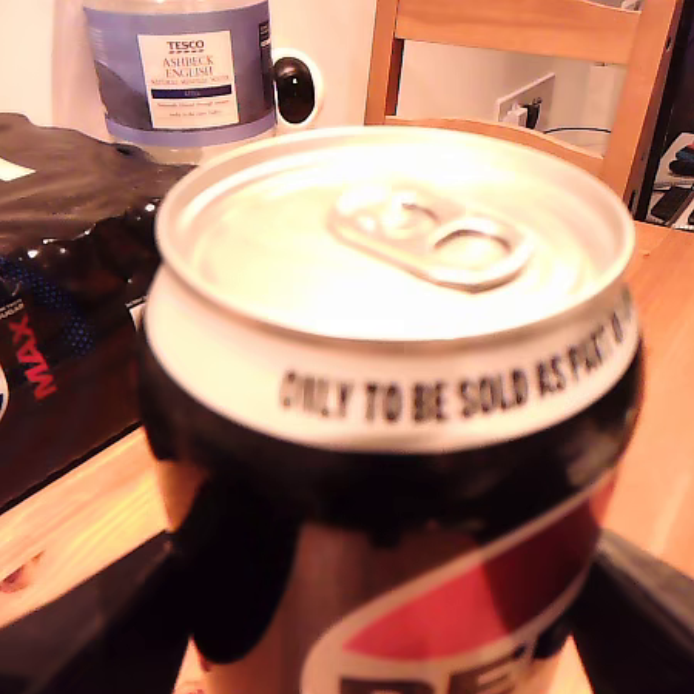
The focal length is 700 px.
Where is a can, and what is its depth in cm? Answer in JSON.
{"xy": [392, 344], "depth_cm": 6.0}
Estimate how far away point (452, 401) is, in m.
0.062
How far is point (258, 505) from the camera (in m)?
0.069
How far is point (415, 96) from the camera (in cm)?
107.6
